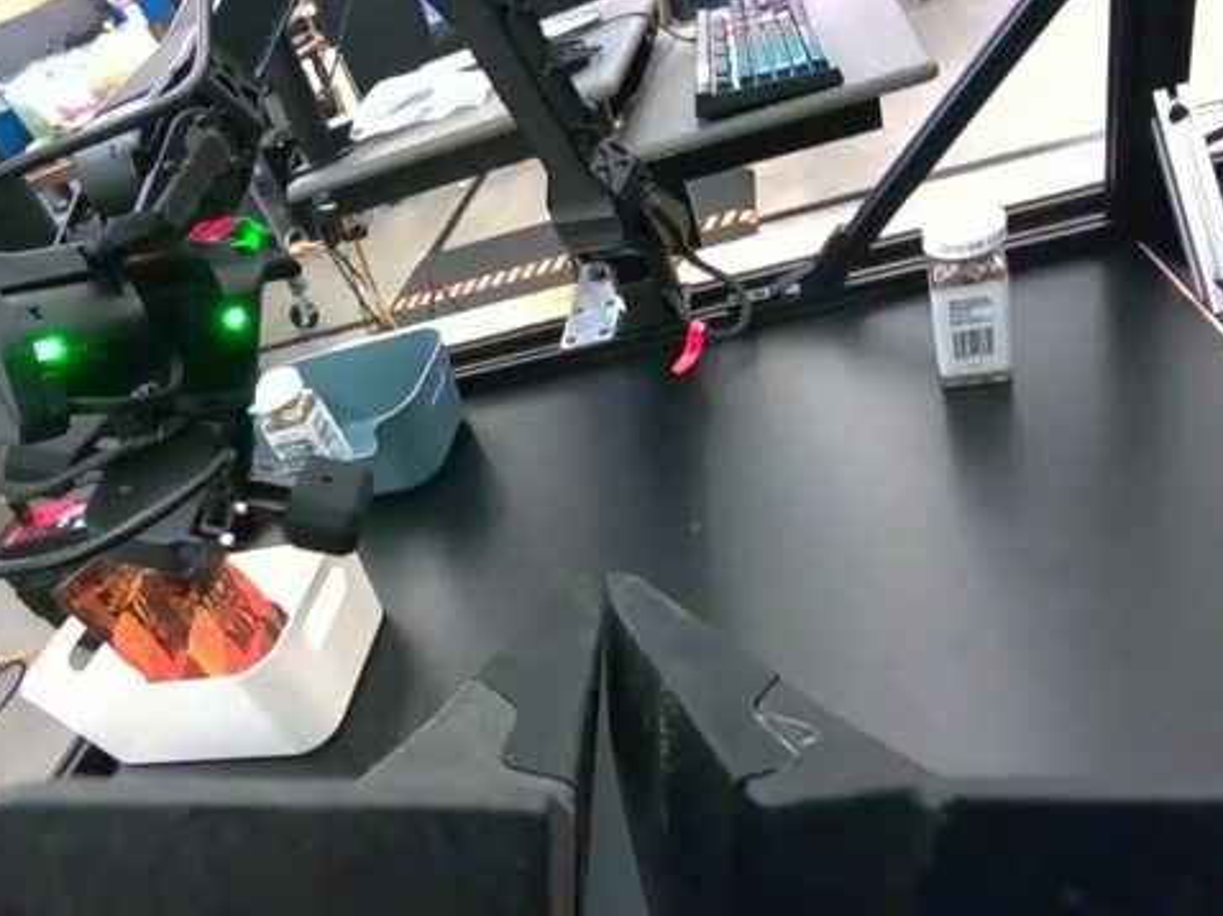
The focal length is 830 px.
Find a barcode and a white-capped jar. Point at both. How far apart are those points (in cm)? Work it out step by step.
Barcode: at (973, 341), depth ≈ 52.0 cm
White-capped jar: at (963, 234), depth ≈ 49.3 cm
Gap in the image plane ≈ 6.4 cm
Depth gap = 52.0 - 49.3 = 2.7 cm
Total distance = √(gap in the image plane² + depth gap²) = √(6.4² + 2.7²) = 6.9 cm
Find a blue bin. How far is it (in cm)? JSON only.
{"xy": [382, 379], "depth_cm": 75.9}
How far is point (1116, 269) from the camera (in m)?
0.576
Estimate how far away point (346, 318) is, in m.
3.435
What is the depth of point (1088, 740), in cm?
34.4
